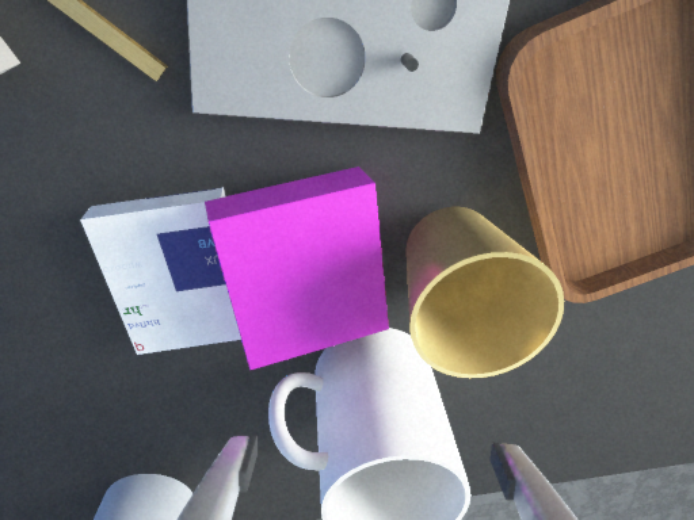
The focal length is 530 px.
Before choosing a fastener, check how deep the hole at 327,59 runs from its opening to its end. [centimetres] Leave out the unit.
0.4
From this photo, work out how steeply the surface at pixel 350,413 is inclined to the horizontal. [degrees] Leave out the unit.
90
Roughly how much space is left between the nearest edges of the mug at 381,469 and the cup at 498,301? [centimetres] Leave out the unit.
3.4
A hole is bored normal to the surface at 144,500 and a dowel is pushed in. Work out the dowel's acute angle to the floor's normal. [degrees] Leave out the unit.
85
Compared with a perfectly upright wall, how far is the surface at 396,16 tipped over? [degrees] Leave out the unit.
90
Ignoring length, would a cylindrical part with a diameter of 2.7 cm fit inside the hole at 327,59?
Yes.
